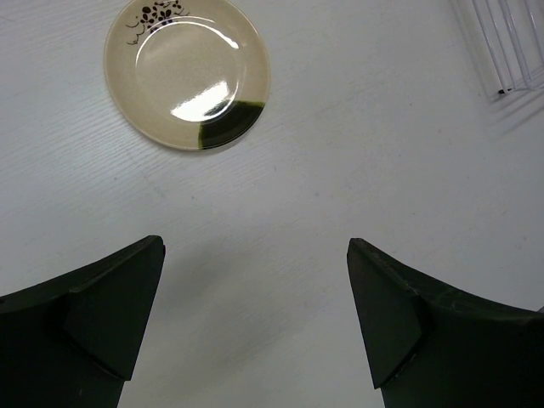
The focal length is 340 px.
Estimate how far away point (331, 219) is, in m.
0.372
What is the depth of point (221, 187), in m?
0.338
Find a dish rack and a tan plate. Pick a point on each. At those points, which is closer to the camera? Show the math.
Dish rack: at (512, 23), depth: about 42.8 cm
Tan plate: at (188, 68), depth: about 32.3 cm
Depths: 32.3 < 42.8
Answer: tan plate
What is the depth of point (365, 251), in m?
0.124
